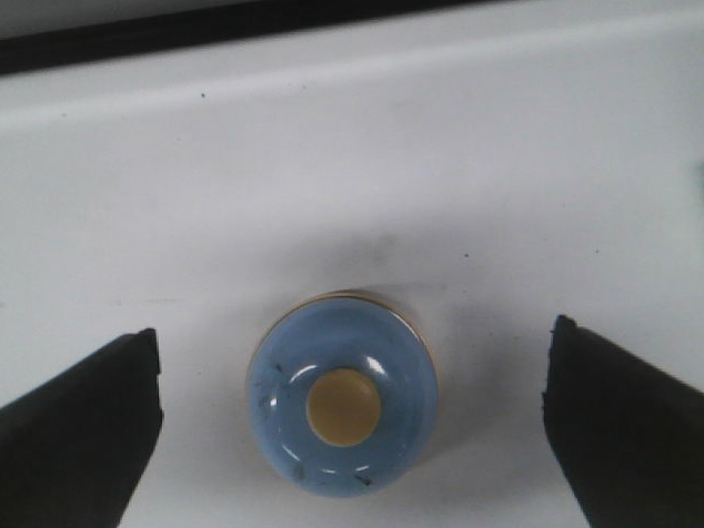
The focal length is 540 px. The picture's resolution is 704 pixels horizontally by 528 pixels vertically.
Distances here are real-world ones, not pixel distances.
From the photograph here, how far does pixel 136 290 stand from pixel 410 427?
0.354 feet

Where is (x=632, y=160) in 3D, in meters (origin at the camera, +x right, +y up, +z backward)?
(0.106, 0.039, -0.207)

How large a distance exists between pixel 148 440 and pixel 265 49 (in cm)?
16.1

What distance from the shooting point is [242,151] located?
0.670ft

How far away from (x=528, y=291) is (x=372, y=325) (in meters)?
0.068

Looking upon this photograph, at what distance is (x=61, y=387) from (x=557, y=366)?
0.079 metres

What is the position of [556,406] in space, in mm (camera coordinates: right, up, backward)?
(36, -25, -98)

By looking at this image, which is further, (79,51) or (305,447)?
(79,51)

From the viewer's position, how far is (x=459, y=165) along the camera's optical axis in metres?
0.205

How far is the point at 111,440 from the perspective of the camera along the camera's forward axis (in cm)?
8.5

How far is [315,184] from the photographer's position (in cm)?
20.3

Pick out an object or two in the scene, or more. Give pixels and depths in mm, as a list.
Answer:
- bell (343,396): 154 mm

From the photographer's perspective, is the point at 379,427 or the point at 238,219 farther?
the point at 238,219

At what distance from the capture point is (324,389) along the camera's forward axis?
0.154m

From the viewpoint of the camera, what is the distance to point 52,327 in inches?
7.66

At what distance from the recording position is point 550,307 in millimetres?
200

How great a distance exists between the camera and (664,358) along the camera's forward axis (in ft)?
0.650

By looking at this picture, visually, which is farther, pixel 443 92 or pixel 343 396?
pixel 443 92
